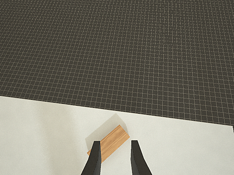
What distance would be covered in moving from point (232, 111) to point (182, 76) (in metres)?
0.481

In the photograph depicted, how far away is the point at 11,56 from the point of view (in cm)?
152.1

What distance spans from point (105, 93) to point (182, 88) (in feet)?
2.246

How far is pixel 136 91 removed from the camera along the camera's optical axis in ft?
4.262

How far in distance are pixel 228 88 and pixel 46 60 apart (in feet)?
5.678

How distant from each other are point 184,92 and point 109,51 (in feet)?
2.676

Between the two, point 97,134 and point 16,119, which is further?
point 16,119

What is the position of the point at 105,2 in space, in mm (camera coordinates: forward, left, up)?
(1797, 143, 1052)

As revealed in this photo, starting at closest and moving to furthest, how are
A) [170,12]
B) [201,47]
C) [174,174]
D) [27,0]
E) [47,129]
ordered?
[174,174] < [47,129] < [201,47] < [170,12] < [27,0]

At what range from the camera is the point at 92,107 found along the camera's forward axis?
4.120 feet

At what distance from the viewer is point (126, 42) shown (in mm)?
1528

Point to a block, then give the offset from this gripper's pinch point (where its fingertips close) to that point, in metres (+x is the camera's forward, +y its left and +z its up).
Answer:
(112,142), offset (0.254, 0.011, -0.089)

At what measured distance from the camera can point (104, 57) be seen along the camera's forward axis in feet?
4.796

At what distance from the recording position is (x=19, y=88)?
136.4cm

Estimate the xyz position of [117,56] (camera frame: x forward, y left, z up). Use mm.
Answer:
(1461, -6, 315)

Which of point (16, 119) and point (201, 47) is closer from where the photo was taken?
point (16, 119)

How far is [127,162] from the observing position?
37.3 centimetres

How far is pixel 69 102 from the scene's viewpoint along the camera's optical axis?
50.57 inches
